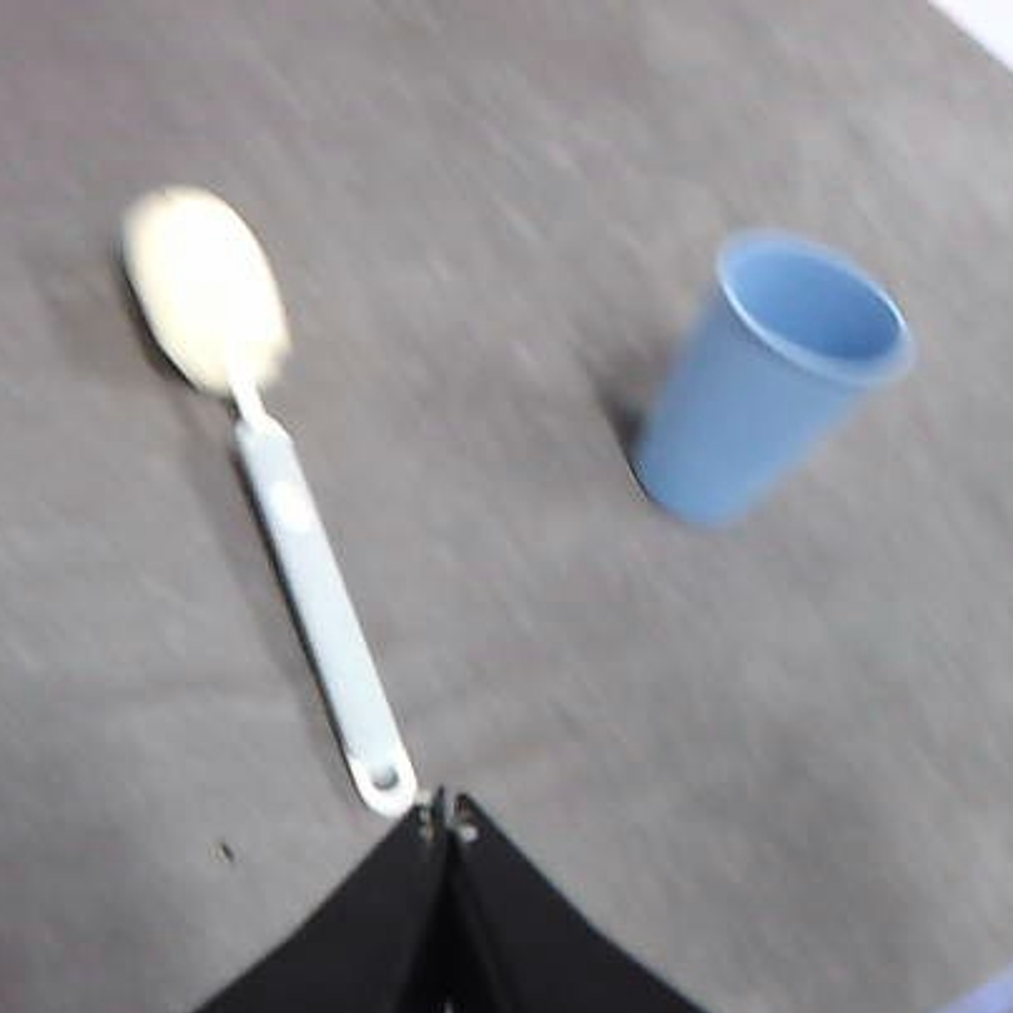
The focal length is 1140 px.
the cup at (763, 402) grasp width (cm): 7
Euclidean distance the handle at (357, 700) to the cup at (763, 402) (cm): 20
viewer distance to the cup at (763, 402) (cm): 45
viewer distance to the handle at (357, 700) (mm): 389
